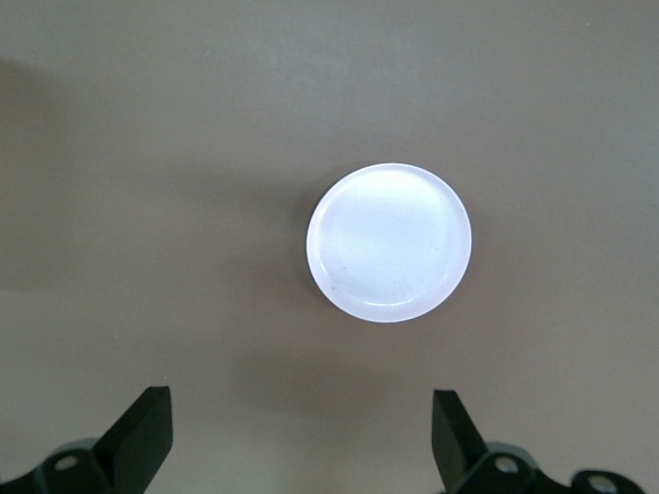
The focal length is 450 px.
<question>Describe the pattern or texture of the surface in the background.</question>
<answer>Plain and smooth, with no printed pattern</answer>
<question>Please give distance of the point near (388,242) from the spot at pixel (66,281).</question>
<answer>0.382 metres.</answer>
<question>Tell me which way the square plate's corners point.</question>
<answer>The plate is round, with no corners.</answer>
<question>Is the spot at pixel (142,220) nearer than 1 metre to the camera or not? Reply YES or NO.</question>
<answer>YES.</answer>
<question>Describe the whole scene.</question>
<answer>A round white plate or shallow dish sits on a plain greyish-beige surface with soft shadows across it. Two black gripper fingers with round metallic fasteners reach in from the bottom corners.</answer>
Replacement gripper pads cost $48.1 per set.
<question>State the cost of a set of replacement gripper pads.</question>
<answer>A set of replacement gripper pads costs $48.1.</answer>
